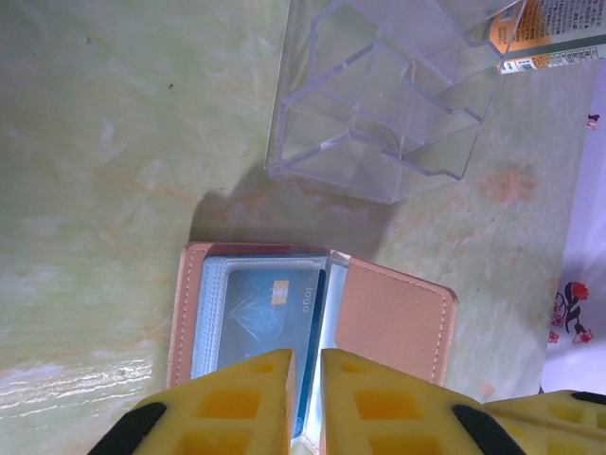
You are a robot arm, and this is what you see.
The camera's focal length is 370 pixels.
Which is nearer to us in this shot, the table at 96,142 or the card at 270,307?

the table

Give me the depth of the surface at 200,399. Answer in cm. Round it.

7 centimetres

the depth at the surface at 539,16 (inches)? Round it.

11 inches

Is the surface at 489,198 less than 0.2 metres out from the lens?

no

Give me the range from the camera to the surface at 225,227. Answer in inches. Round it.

6 inches

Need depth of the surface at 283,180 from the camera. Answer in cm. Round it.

18 centimetres

